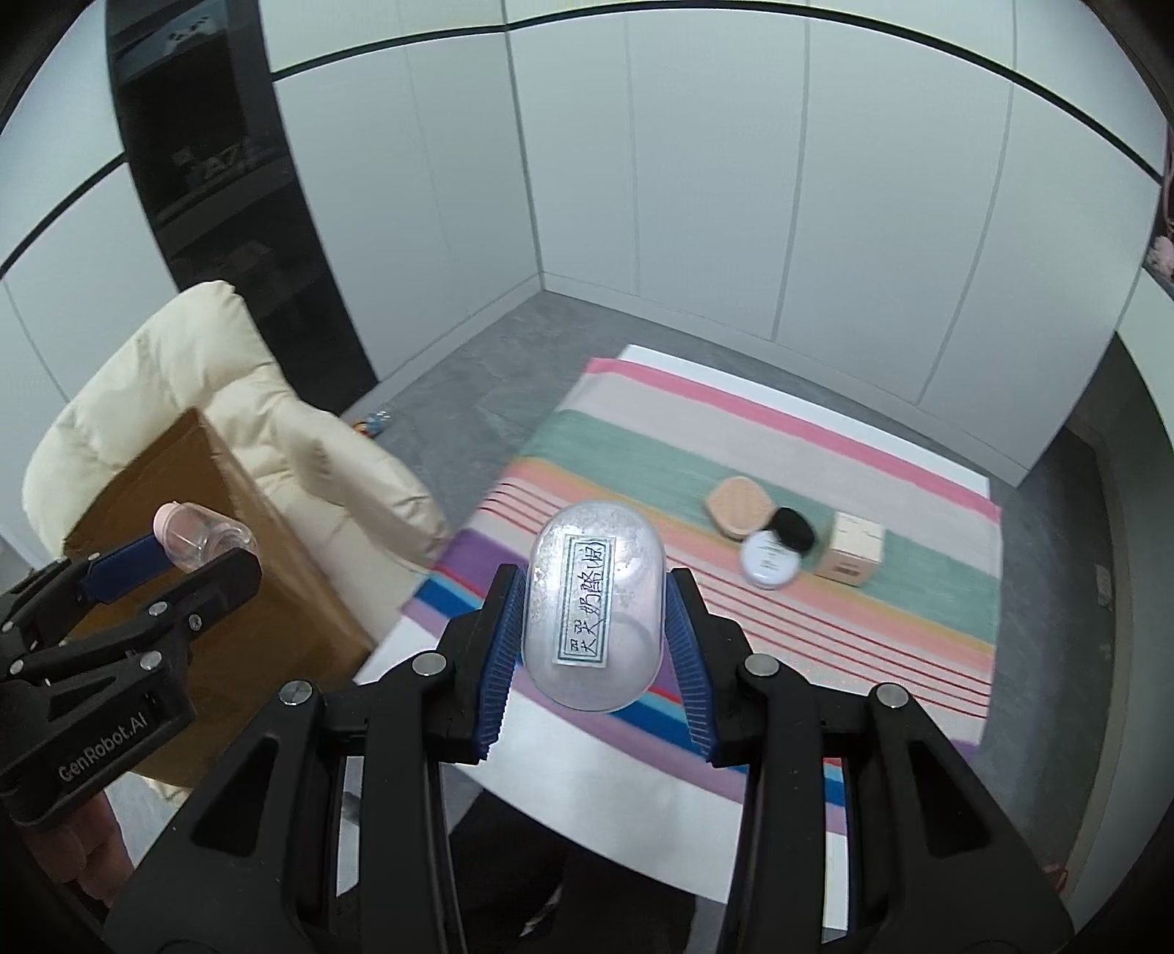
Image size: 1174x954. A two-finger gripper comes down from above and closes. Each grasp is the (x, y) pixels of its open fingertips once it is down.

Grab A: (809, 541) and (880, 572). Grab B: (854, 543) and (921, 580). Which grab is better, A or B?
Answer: A

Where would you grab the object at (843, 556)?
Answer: [[807, 539], [881, 574]]

